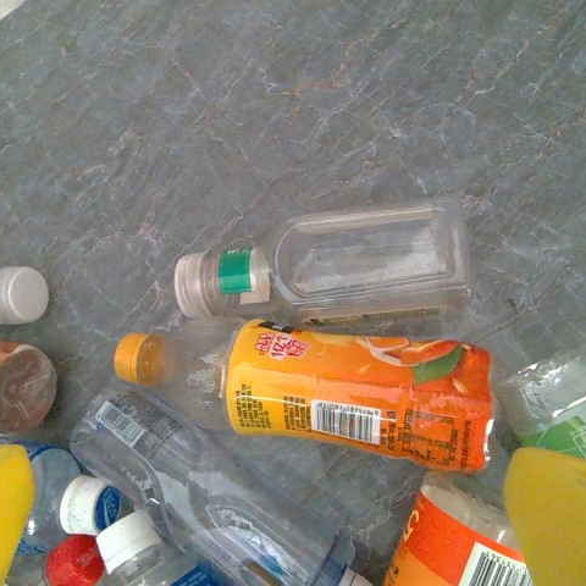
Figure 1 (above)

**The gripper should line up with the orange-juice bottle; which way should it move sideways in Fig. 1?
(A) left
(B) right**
B

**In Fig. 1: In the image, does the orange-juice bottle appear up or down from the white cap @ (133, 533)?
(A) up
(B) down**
A

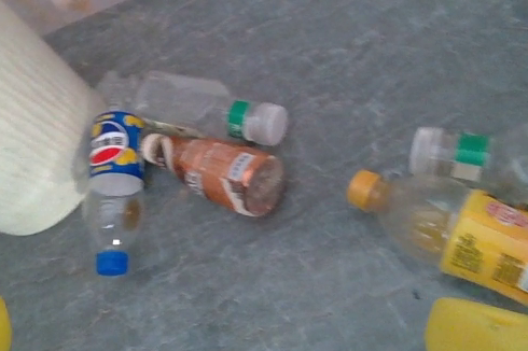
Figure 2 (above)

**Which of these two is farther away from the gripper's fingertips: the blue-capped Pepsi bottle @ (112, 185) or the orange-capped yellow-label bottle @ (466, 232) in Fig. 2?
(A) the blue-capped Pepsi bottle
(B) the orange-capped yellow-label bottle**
A

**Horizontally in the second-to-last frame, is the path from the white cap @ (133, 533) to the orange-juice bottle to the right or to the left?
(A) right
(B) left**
A

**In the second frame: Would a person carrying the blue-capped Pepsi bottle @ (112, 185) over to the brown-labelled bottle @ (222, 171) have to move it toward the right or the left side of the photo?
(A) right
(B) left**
A

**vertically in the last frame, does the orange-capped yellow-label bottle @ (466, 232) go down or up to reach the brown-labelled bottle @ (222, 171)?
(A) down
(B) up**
B

